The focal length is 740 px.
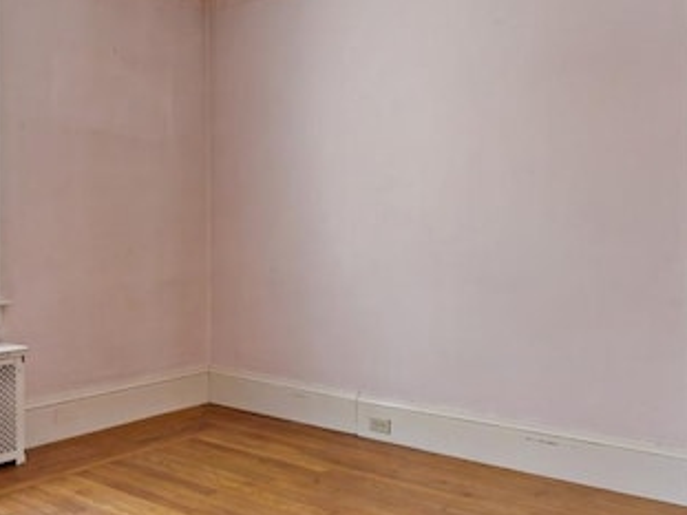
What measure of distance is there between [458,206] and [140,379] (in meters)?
2.25

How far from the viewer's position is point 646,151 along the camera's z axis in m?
3.24

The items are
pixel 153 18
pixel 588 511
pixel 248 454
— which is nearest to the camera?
pixel 588 511

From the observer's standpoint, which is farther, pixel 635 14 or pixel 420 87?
pixel 420 87

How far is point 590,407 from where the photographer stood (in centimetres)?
343

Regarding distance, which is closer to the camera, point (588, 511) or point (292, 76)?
point (588, 511)

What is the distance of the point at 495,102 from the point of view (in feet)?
12.1

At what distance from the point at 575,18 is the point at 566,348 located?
154cm

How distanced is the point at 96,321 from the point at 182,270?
708mm

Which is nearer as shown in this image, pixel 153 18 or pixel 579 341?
pixel 579 341

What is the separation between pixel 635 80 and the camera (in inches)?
128

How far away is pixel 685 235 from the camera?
3.14m

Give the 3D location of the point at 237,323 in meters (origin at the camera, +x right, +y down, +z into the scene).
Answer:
(-0.70, 0.44, 4.90)

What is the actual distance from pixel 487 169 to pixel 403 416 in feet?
4.63

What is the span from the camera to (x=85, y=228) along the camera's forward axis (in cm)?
428

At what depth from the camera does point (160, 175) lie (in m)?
4.70

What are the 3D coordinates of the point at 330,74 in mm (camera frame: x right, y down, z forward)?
(-77, -1084, 4352)

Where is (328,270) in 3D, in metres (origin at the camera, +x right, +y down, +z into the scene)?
(-0.09, 0.08, 4.43)

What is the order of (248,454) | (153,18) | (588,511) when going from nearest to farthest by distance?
(588,511) → (248,454) → (153,18)

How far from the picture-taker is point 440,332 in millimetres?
3927

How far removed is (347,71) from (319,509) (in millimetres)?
2424

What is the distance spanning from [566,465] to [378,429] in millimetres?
1085

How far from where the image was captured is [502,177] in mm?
3683
